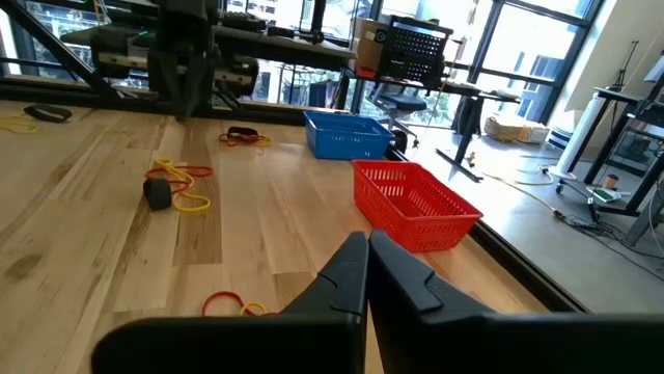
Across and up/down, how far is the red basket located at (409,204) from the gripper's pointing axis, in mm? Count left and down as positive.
[-93, 142]
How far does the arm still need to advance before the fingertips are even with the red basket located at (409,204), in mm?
365
